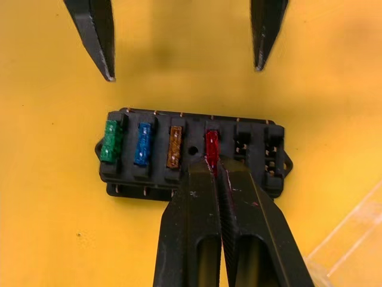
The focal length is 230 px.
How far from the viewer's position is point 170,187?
0.396ft

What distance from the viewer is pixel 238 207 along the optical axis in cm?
6.3

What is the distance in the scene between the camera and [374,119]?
0.466 feet

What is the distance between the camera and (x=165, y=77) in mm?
150

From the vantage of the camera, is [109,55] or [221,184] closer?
[221,184]

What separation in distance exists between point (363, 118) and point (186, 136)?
0.369ft

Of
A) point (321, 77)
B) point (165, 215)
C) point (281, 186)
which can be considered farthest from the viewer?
point (321, 77)

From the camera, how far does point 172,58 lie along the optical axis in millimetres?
152

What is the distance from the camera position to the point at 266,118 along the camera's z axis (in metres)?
0.14

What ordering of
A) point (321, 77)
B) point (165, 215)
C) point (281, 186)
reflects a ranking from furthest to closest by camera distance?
1. point (321, 77)
2. point (281, 186)
3. point (165, 215)

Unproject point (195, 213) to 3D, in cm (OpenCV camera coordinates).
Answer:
(0.1, 1.9, 6.2)

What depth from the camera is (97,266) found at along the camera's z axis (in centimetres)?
12.8

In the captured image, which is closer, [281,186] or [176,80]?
[281,186]

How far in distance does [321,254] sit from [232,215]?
97 millimetres

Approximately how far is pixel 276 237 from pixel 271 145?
65 mm

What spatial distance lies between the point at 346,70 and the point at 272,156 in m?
0.09

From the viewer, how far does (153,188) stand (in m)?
0.13

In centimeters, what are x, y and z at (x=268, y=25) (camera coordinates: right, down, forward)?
(3.4, -5.2, 10.3)

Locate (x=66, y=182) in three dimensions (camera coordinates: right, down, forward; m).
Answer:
(-0.076, 0.025, 0.139)

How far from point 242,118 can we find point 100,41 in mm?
84

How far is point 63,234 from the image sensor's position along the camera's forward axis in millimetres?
132

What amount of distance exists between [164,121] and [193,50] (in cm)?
5.9
